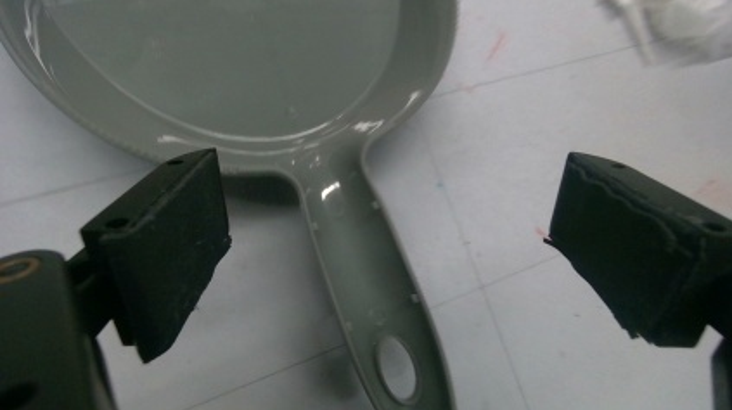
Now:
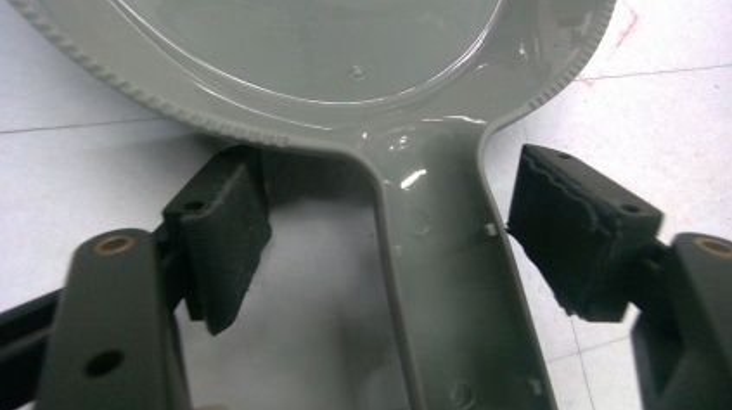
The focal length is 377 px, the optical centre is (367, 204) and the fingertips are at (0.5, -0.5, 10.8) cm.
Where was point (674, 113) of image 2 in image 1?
[540, 102]
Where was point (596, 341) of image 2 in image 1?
[494, 278]
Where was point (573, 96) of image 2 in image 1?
[459, 102]
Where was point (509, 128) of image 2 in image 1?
[407, 135]
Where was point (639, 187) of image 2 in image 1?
[518, 162]
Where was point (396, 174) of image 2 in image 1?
[315, 184]
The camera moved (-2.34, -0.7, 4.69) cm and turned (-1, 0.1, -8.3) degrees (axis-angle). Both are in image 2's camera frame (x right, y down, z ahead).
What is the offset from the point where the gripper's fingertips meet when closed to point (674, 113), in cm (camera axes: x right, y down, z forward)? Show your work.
In image 1: (540, 102)
Lens distortion: small
Corrected for the turn = (540, 102) rotated by (1, -0.1, 8.3) degrees = (553, 121)
Parallax in x = 553 - 674 = -121 px
Pixels from centre = 553 - 367 = 186 px
Depth = (focal length · move right - pixels from centre · move ahead) / parallax = (377 · (-2.34) - 186 · 4.69) / (-121) = (-882.18 - 872.34) / (-121) = -1754.52 / (-121) = 14.5 cm
Right of the camera ≈ 12.0 cm
Down from the camera ≈ -3.6 cm
Offset = (right, down, depth) - fingertips = (12.0, -3.6, 14.5) - (0.5, -0.5, 10.8) = (11.5, -3.1, 3.7) cm
Between the fingers? no
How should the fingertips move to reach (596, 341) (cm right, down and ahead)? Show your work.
In image 1: (494, 278)
Lens distortion: small
Corrected for the turn = (494, 278) rotated by (1, -0.1, 8.3) degrees = (481, 289)
Parallax in x = 481 - 596 = -115 px
Pixels from centre = 481 - 367 = 114 px
Depth = (focal length · move right - pixels from centre · move ahead) / parallax = (377 · (-2.34) - 114 · 4.69) / (-115) = (-882.18 - 534.66) / (-115) = -1416.84 / (-115) = 12.3 cm
Right of the camera = (x - centre x) · depth / focal length = (596 - 367) · 12.3 / 377 = 7.5 cm
Down from the camera = (y - centre y) · depth / focal length = (341 - 204) · 12.3 / 377 = 4.5 cm
Offset = (right, down, depth) - fingertips = (7.5, 4.5, 12.3) - (0.5, -0.5, 10.8) = (7.0, 5.0, 1.5) cm
Between the fingers? no
